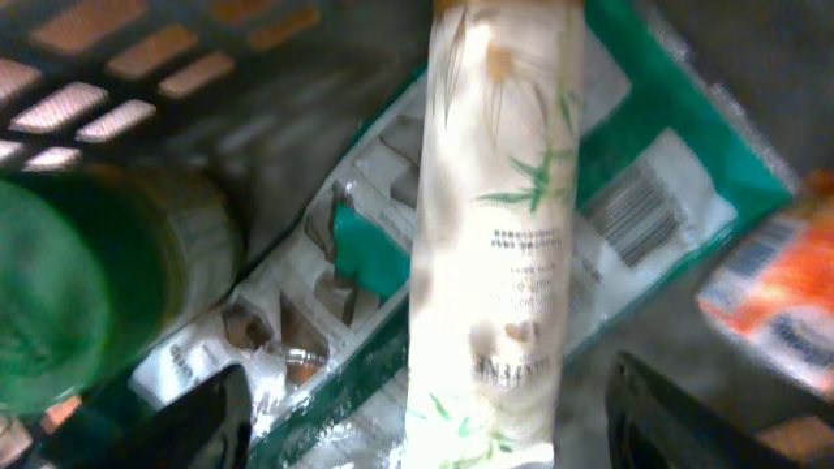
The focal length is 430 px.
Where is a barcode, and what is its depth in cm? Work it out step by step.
Location: (635, 214)
Edges: (610, 183), (661, 245)
Apparent size = √((661 - 610)² + (245 - 183)²) = 80 px
Real size ≈ 3.4 cm
Depth = focal length × real size / apparent size = 430 × 3.4 / 80 = 18.3 cm
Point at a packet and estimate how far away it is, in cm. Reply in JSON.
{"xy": [765, 297], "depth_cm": 16.1}
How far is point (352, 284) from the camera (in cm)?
17.6
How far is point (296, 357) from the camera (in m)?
0.18
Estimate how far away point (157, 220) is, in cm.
13.5
